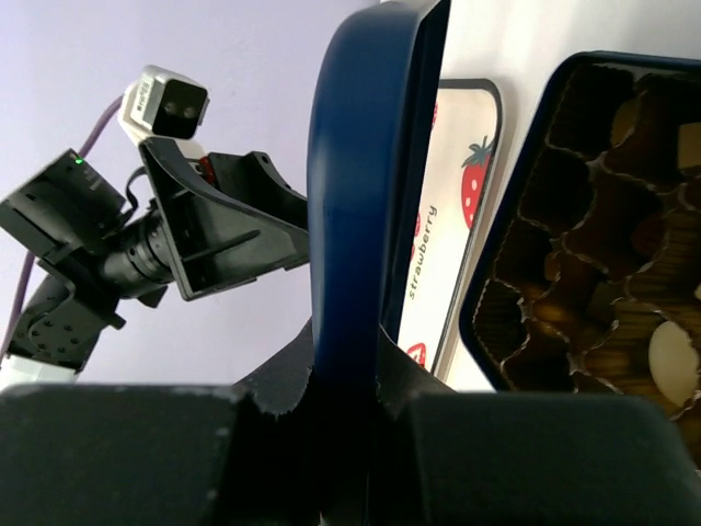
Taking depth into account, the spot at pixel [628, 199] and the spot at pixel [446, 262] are 9 inches apart.
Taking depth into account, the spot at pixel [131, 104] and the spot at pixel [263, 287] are 21 inches apart.
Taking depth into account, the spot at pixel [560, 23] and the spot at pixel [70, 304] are 16 inches apart.
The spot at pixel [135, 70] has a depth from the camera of 25 inches.
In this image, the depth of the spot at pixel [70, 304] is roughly 13 inches.
